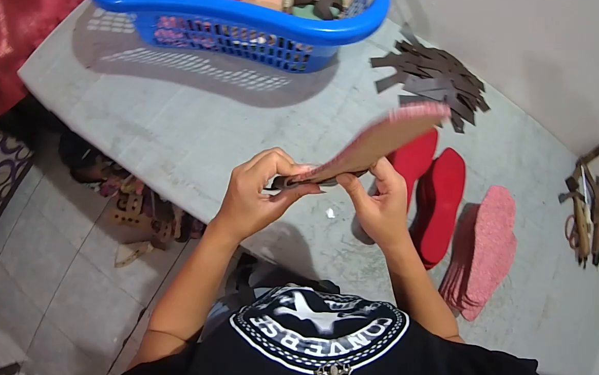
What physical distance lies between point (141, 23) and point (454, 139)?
79.9cm

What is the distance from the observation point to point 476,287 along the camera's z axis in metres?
0.508

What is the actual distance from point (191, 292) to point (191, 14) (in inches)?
17.76

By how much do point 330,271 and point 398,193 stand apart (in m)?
0.290

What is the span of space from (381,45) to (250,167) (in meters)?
0.599

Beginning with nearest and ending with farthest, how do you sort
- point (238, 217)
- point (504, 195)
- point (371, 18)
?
point (238, 217), point (371, 18), point (504, 195)

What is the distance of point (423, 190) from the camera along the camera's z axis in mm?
598

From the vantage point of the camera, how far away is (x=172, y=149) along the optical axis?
0.561 metres

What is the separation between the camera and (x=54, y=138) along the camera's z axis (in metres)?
1.091

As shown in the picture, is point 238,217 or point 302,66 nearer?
point 238,217

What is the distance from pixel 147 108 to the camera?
576mm

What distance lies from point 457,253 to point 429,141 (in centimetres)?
24.0

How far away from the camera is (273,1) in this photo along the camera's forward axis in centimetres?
53.9

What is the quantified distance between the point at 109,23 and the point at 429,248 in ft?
2.865

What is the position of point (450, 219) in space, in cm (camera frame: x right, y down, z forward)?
(27.9, 6.8, 54.2)

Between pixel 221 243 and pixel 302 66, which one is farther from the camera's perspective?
pixel 302 66

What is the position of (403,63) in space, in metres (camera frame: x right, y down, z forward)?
(0.257, -0.294, 0.698)

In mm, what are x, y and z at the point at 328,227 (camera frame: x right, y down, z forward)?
(54, 74, 581)

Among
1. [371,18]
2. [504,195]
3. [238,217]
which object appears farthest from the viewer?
[504,195]

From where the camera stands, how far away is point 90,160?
1.020 meters

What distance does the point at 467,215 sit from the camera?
2.040 feet

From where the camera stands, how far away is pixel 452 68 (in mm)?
693
